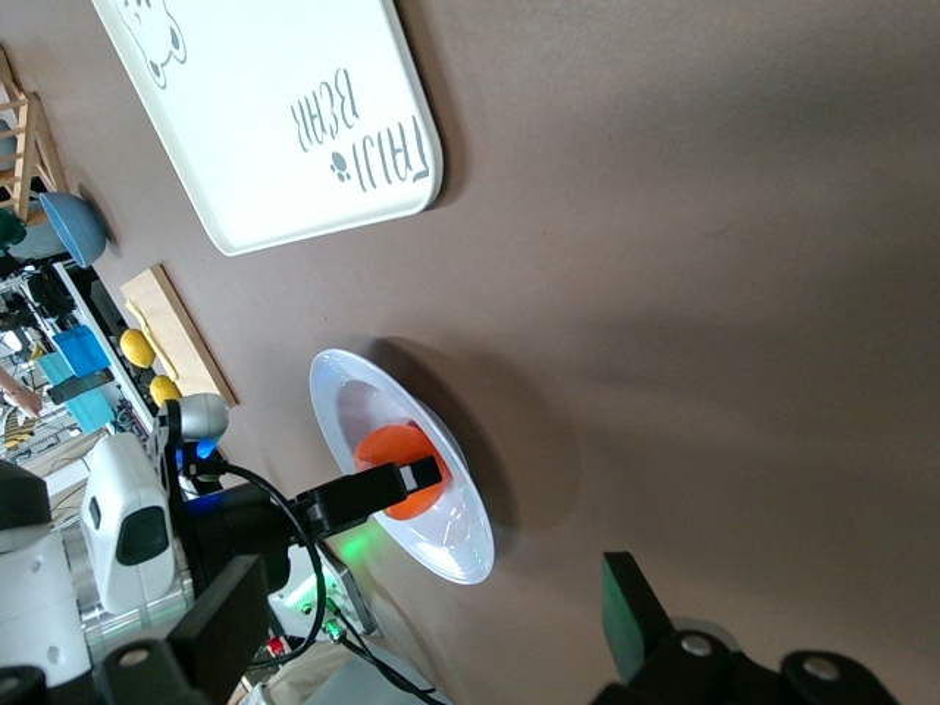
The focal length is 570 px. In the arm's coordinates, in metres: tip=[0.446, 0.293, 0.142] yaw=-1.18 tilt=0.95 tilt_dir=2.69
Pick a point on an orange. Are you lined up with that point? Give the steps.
Orange: pixel (400, 444)
Where the gripper would land if lowered straight down: (686, 343)
Error right in the image: about -0.166 m
Error up in the image: about -0.164 m
Image right, in the arm's axes = (cos(yaw), sin(yaw)) = (cos(-1.18), sin(-1.18)) = (0.381, -0.925)
Image up, in the arm's axes = (-sin(yaw), cos(yaw)) = (0.925, 0.381)
Move = error right * image right + error up * image up = -0.166 * (0.381, -0.925) + (-0.164) * (0.925, 0.381) = (-0.215, 0.091) m
Target = tip + move = (0.446, 0.293) + (-0.215, 0.091) = (0.231, 0.384) m
Distance to move = sqrt((-0.215)^2 + 0.091^2) = 0.233 m
Lined up (within 0.02 m)? 0.233 >= 0.02, so no
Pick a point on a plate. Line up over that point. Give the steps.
Plate: pixel (357, 400)
Where the gripper would land if lowered straight down: (686, 343)
Error right in the image: about -0.242 m
Error up in the image: about -0.181 m
Image right, in the arm's axes = (cos(yaw), sin(yaw)) = (cos(-1.18), sin(-1.18)) = (0.381, -0.925)
Image up, in the arm's axes = (-sin(yaw), cos(yaw)) = (0.925, 0.381)
Move = error right * image right + error up * image up = -0.242 * (0.381, -0.925) + (-0.181) * (0.925, 0.381) = (-0.260, 0.155) m
Target = tip + move = (0.446, 0.293) + (-0.260, 0.155) = (0.186, 0.448) m
Distance to move = sqrt((-0.260)^2 + 0.155^2) = 0.303 m
Lined up already (within 0.02 m)? 0.303 >= 0.02, so no
